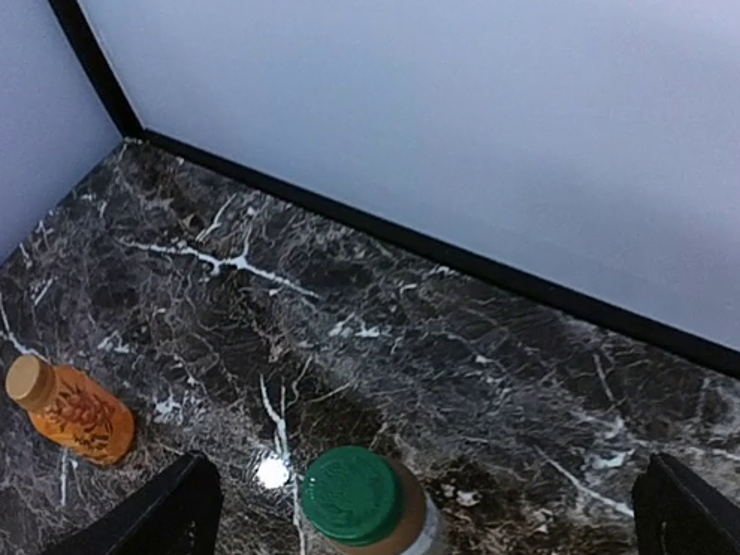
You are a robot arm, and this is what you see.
Dragging the yellowish bottle at [75, 413] to the right in the image: away from the centre or toward the centre?
Toward the centre
A shout from the camera bounces off each object. Which of the yellowish bottle at [75, 413] or the green cap at [355, 503] sends its echo back slower?
The yellowish bottle
Should a centred tool travel away from or towards the left side of the frame to grab the yellowish bottle at [75, 413]?
Towards
If both were the same real size, which would look bigger in the photo: the yellowish bottle at [75, 413] or the green cap at [355, 503]?
The green cap
